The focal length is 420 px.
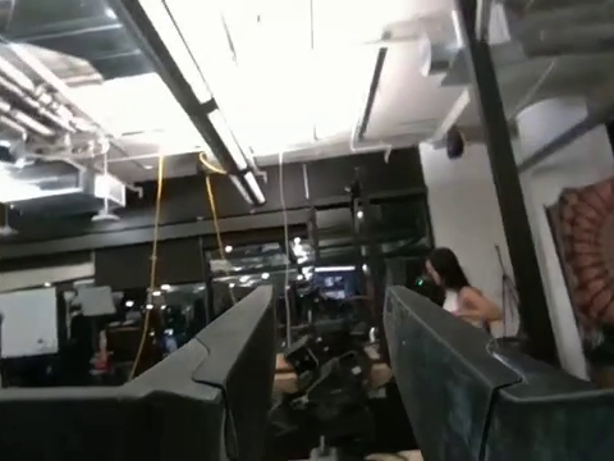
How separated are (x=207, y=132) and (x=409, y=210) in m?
2.85

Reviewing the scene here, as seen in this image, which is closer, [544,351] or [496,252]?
[544,351]

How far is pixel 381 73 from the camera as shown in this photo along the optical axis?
345.9cm

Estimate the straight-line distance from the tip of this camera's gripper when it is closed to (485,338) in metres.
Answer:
0.04

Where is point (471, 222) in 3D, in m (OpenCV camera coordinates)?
(1.947, -0.097, 4.973)

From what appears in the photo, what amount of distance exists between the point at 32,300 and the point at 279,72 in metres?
3.63

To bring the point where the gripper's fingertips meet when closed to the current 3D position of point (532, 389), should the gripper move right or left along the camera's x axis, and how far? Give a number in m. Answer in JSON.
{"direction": "right", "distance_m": 0.025}

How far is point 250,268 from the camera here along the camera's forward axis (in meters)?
4.84

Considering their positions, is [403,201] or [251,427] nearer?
[251,427]

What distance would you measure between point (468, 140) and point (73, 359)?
16.933 ft

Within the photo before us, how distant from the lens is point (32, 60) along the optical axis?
279.6 centimetres

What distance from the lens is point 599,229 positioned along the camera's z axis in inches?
120.87

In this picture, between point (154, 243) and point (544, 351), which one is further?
point (154, 243)

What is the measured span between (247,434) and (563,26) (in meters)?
3.71

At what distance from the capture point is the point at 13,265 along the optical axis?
4.77m

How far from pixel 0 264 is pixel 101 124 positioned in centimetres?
250.2

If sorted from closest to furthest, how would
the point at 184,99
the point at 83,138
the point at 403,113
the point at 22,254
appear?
the point at 184,99
the point at 83,138
the point at 403,113
the point at 22,254

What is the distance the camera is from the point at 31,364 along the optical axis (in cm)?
426.6

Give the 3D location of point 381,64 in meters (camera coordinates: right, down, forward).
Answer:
(0.594, -1.320, 3.323)

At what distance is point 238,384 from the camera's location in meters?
0.06

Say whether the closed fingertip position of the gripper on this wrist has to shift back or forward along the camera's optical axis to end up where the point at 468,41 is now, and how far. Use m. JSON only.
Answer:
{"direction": "forward", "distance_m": 0.743}

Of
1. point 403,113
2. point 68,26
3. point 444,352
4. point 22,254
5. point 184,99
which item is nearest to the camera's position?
point 444,352

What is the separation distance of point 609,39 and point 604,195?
1082 millimetres

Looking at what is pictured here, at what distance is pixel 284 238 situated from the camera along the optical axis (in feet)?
16.03

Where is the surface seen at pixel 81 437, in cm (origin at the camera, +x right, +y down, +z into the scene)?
(-1.9, 1.8, 3.4)

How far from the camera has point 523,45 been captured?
3024mm

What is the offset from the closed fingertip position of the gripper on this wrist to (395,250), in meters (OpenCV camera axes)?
(1.049, 0.218, 4.866)
